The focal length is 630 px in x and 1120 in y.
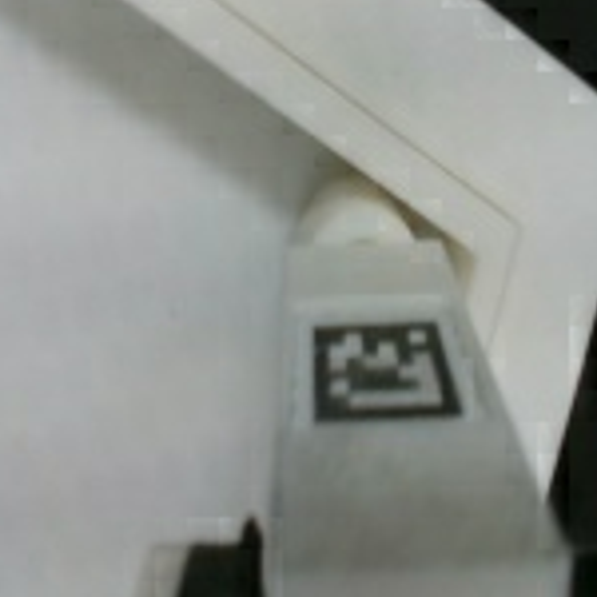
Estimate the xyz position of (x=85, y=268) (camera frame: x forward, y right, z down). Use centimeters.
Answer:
(15.2, -5.0, -0.4)

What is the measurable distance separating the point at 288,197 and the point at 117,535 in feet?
0.209

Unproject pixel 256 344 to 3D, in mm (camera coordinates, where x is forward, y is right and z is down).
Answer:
(156, -10, 6)

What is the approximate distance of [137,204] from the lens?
151 mm

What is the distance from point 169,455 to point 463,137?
84 mm

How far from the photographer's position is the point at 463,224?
5.02 inches

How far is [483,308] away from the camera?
13.0cm

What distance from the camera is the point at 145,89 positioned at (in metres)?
0.147

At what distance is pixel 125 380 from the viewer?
0.156m

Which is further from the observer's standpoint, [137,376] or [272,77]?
[137,376]

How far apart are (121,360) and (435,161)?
80 millimetres

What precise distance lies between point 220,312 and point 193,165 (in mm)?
21

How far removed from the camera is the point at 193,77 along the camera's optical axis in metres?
0.147

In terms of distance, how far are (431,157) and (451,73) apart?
10mm

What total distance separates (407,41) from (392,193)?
17 mm

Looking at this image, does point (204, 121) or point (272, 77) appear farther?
point (204, 121)

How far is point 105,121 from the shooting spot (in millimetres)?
148

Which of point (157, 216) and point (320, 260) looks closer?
point (320, 260)

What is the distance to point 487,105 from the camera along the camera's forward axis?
12.4 cm

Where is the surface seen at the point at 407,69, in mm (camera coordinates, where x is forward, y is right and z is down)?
(123, 22, -26)

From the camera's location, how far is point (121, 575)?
163 mm
